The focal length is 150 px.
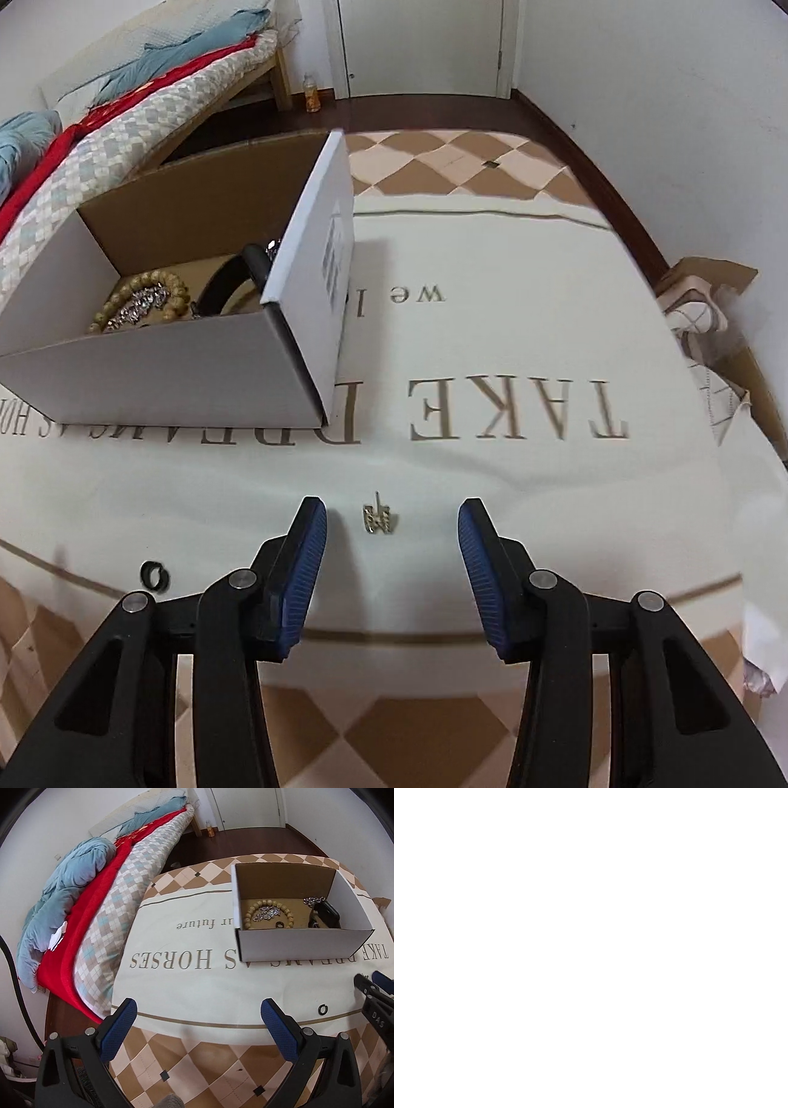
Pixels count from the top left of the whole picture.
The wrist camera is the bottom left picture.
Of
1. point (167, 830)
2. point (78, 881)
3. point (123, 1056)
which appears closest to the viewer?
point (123, 1056)

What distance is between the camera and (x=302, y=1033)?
61 mm

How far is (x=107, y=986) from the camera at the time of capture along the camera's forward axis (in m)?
0.286

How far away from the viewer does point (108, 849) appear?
445 millimetres

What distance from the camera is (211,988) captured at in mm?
187

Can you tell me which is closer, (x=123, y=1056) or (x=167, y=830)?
(x=123, y=1056)

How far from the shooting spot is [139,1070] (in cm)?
15.7

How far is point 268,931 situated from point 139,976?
197 millimetres

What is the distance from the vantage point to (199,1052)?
15.3cm

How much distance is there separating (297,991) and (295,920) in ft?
0.353

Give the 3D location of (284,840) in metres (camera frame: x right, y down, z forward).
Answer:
(0.927, -1.230, 1.059)

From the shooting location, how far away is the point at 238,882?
20.8 cm

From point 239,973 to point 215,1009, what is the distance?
54 mm

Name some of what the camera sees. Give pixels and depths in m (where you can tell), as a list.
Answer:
- bed [103, 891]: 0.371 m
- wooden bead bracelet [268, 910]
- silver chain [314, 900]
- white cardboard box [296, 942]: 0.132 m
- black watch [326, 913]

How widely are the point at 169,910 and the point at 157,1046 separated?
0.234m

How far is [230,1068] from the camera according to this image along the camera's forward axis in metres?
0.133

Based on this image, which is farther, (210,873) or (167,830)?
(167,830)

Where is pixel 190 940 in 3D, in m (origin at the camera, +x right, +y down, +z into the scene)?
(-0.012, -0.023, 0.231)
